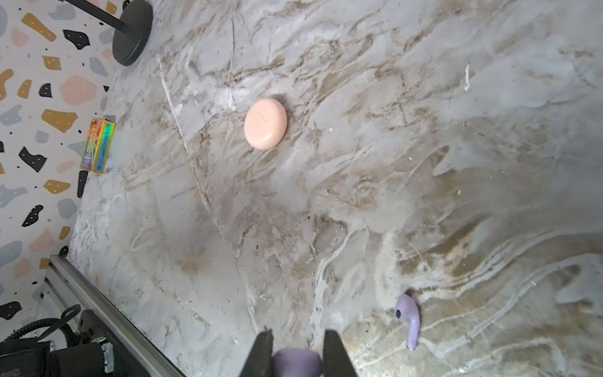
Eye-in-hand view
How far is the marble tabletop at (478, 97) from where the picture was taken in m? Roughly is fine.

0.21 m

How far is the point at (599, 21) from where the picture was taken in m? Roughly is fine.

0.18 m

How far is the point at (270, 243) from where the picture was taken in m? Roughly is fine.

0.29 m

How far is the point at (594, 13) from where the picture was taken in m? Roughly is fine.

0.18 m

How far is the point at (279, 180) from where the picture was taken in m? Roughly is fine.

0.30 m

